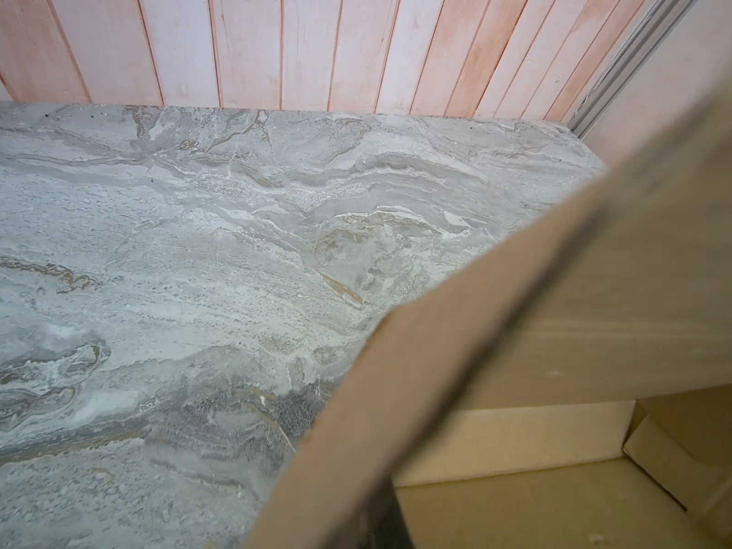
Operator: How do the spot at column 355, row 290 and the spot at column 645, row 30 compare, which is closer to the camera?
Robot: The spot at column 355, row 290
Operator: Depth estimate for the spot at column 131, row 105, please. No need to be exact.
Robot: 36 centimetres
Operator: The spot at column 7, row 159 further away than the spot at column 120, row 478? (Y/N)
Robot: Y
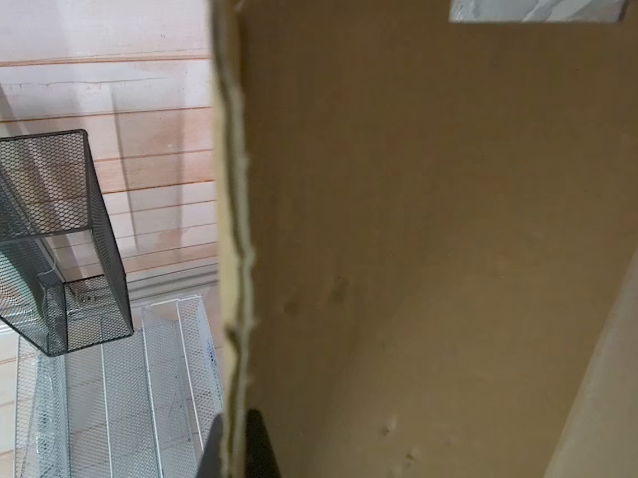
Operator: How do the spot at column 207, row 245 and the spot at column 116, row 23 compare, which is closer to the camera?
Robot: The spot at column 116, row 23
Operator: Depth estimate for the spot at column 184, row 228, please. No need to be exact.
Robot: 63 centimetres
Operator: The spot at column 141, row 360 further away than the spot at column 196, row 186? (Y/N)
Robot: Y
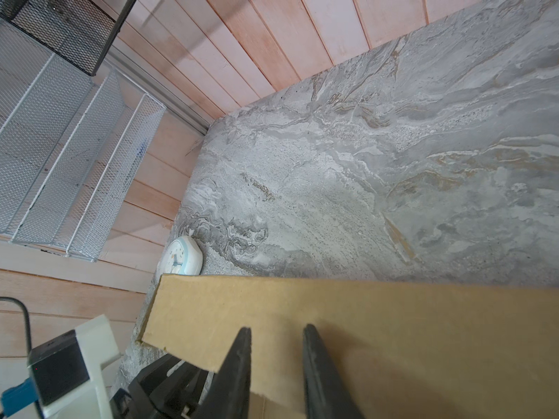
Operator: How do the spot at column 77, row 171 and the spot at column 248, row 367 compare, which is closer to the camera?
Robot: The spot at column 248, row 367
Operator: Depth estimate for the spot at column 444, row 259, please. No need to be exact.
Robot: 21 centimetres
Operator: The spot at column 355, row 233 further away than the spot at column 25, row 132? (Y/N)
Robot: N
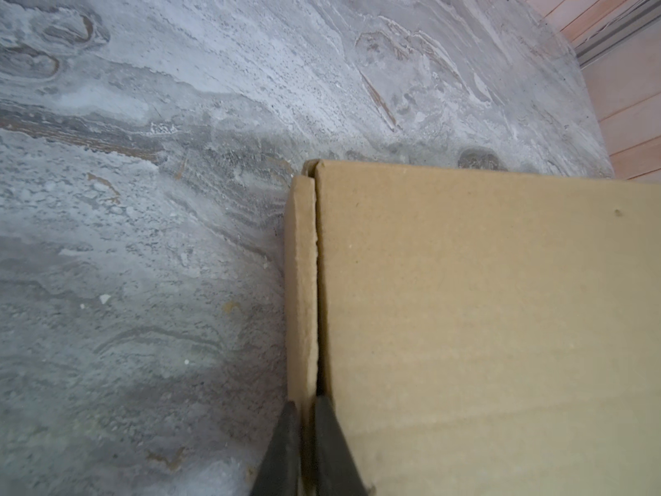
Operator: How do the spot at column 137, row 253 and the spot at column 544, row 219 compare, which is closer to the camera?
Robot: The spot at column 137, row 253
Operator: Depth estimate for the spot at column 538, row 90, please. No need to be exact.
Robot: 44 centimetres
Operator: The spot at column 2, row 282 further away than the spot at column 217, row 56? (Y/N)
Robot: N
